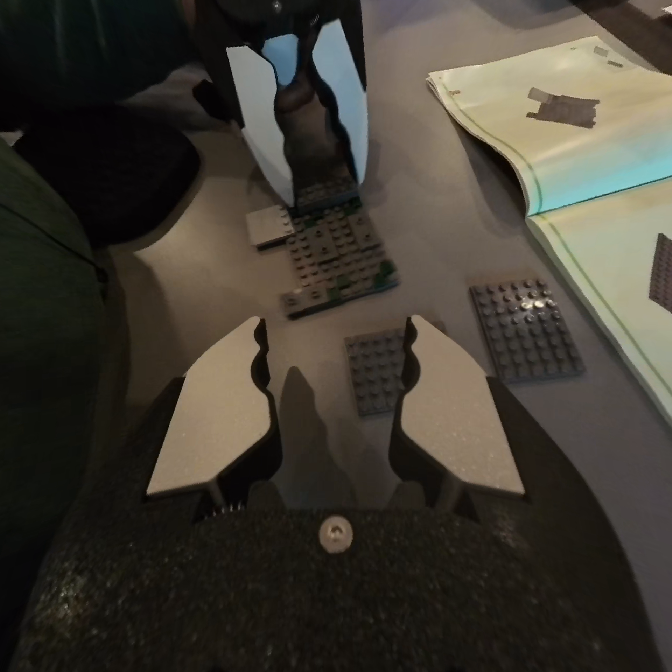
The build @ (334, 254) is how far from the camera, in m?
~0.203 meters
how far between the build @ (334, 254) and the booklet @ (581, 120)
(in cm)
~21.7 centimeters
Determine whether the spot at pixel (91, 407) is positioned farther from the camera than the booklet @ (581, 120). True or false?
false
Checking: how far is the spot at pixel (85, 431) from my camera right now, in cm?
~16.3 centimeters
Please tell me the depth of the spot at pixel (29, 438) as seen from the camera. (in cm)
~13.5 centimeters
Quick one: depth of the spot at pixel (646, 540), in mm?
~132 millimeters
